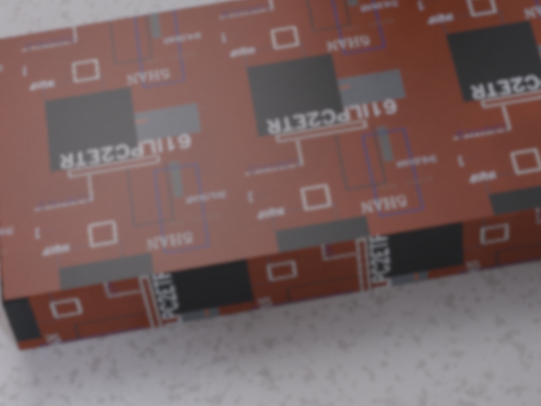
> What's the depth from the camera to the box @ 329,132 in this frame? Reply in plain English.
The range from the camera to the box @ 329,132 is 50.3 cm.
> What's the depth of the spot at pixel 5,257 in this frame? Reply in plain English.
The range from the camera to the spot at pixel 5,257 is 48.9 cm.
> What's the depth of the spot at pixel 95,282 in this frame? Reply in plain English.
The range from the camera to the spot at pixel 95,282 is 48.1 cm.
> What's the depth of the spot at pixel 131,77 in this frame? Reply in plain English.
The range from the camera to the spot at pixel 131,77 is 52.1 cm.
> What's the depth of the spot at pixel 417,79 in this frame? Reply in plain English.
The range from the camera to the spot at pixel 417,79 is 51.1 cm.
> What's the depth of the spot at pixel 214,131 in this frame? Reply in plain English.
The range from the camera to the spot at pixel 214,131 is 50.7 cm.
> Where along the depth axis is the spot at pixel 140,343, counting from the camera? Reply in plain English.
In camera coordinates, the spot at pixel 140,343 has a depth of 49.9 cm.
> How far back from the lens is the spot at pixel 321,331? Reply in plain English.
From the lens, the spot at pixel 321,331 is about 49.5 cm away.
